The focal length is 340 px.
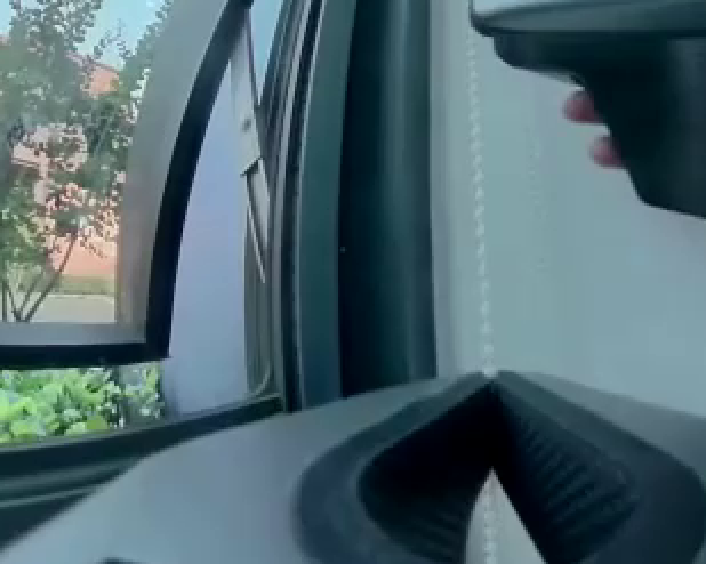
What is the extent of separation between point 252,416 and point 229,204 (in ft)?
0.669

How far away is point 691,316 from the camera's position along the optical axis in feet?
0.411

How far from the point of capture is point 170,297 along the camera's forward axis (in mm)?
377

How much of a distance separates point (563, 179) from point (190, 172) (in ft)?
1.143

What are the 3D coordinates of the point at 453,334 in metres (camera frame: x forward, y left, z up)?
(0.226, -0.064, -0.037)

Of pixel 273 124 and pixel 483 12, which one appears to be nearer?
pixel 483 12

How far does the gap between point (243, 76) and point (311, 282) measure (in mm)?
217

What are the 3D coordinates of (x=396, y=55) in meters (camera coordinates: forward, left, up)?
(0.214, -0.021, 0.159)

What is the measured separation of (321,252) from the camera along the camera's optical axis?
0.693 feet

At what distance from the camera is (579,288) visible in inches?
6.66

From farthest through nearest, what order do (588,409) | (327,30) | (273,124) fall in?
(273,124) → (327,30) → (588,409)

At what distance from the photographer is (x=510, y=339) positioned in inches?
7.90

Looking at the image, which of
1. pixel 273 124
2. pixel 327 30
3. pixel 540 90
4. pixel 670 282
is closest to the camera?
pixel 670 282

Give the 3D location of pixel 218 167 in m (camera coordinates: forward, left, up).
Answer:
(0.348, 0.139, 0.107)

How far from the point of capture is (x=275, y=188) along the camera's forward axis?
21.9 centimetres

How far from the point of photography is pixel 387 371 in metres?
0.219

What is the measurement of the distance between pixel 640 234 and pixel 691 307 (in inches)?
1.98

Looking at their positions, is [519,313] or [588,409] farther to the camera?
[519,313]

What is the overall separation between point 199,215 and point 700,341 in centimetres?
42.6

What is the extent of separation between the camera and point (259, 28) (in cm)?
31.5

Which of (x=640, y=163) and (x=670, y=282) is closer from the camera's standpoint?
(x=640, y=163)

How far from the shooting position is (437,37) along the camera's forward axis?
0.228 meters

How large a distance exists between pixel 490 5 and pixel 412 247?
5.91 inches
